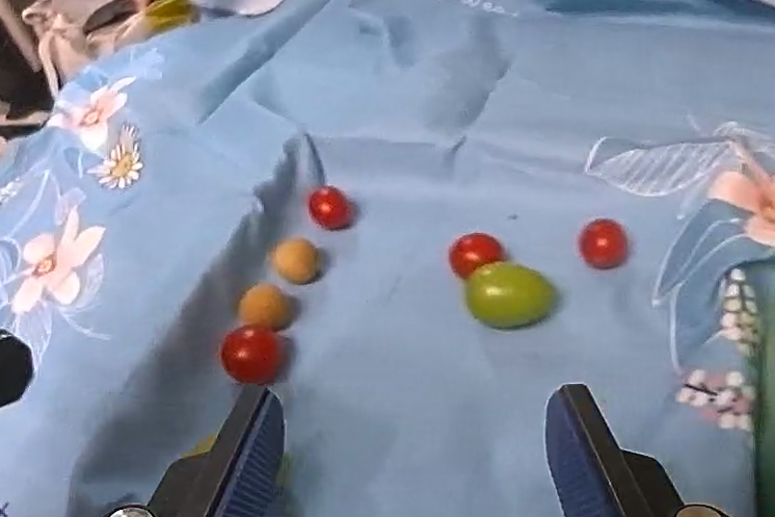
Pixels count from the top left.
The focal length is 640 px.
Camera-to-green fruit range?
31.5 centimetres.
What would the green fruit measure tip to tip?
4.6 centimetres.
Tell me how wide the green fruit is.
3.3 centimetres.
